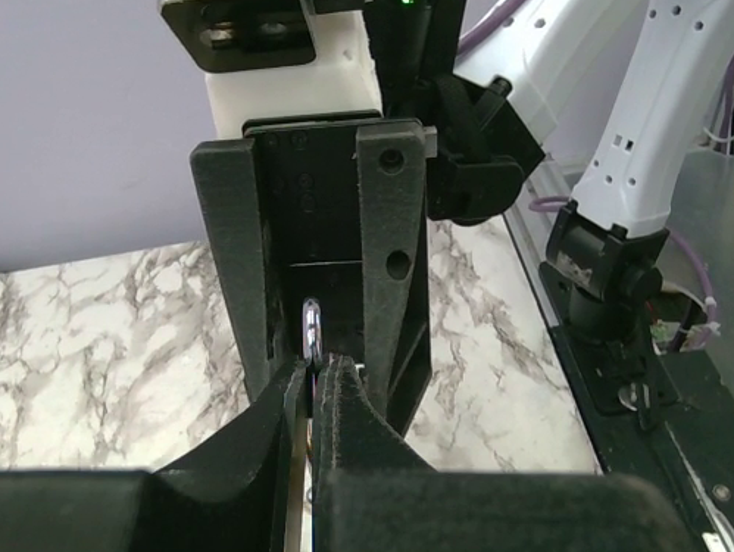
<question>How far into the scene is the spot at pixel (546, 15), counting from the camera in metres? Number only.</question>
<answer>0.309</answer>
<question>How far is the spot at pixel (205, 349) from where the picture was taken in metres? Number only.</question>
<answer>0.638</answer>
<question>Which is the more distant of the spot at pixel (521, 46) and the spot at pixel (297, 234)?</question>
<answer>spot at pixel (521, 46)</answer>
<question>In this picture, how far from the camera is the spot at pixel (202, 228) in metres? Number only.</question>
<answer>0.835</answer>
<question>Compared with the spot at pixel (568, 339), is the spot at pixel (609, 133) farther from the camera?</question>
<answer>No.</answer>
